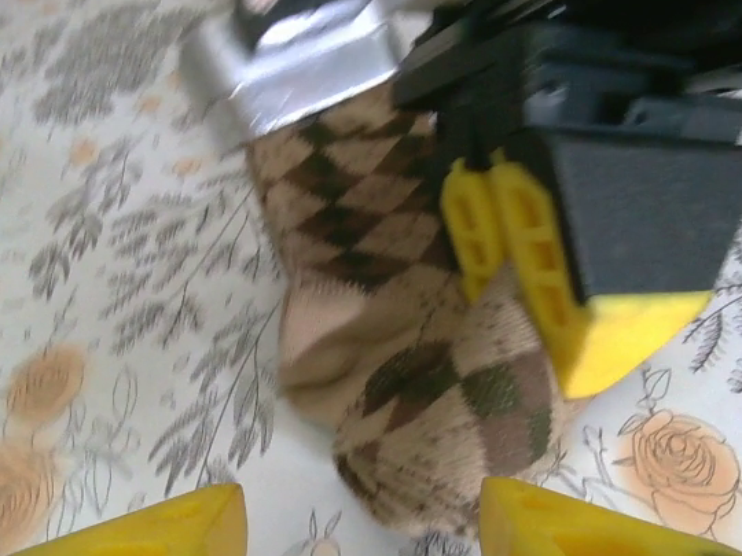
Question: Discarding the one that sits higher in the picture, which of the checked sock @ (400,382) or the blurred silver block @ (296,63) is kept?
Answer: the checked sock

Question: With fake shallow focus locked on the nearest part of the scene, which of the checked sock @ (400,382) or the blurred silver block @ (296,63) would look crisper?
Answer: the blurred silver block

